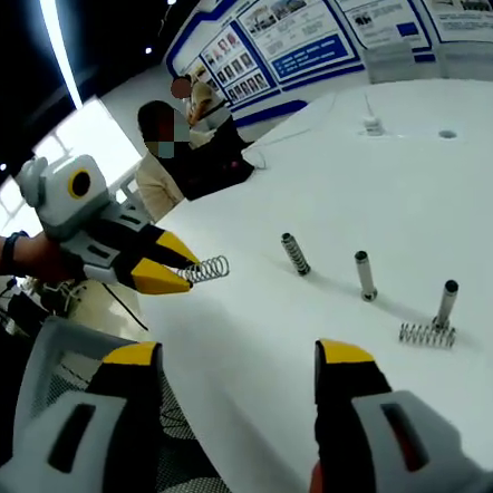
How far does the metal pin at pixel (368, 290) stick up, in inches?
~2.3 inches

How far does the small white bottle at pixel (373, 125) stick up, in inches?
~1.6 inches

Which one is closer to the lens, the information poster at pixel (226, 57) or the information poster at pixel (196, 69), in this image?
the information poster at pixel (226, 57)

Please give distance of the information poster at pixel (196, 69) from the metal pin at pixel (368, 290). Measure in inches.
~172.3 inches

